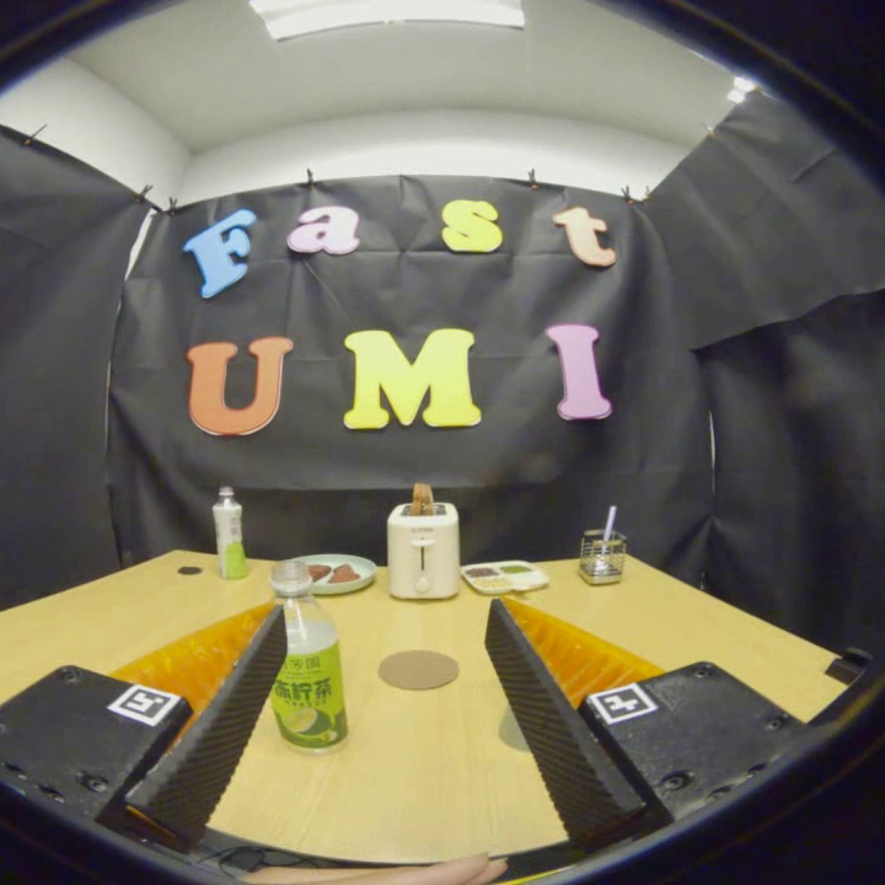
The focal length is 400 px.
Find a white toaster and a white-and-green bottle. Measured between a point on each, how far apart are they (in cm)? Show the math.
White toaster: at (423, 552), depth ≈ 64.4 cm
White-and-green bottle: at (229, 534), depth ≈ 74.1 cm
Offset in the image plane ≈ 38.3 cm
Depth offset = 74.1 - 64.4 = 9.7 cm
Distance = √(offset in the image plane² + depth offset²) = √(38.3² + 9.7²) = 39.5 cm
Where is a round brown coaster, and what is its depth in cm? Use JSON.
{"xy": [419, 670], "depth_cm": 39.5}
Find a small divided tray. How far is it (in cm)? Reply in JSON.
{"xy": [503, 578], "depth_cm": 70.8}
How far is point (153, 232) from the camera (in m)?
1.02
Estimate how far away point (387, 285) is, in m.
1.02
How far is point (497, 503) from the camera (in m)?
0.94
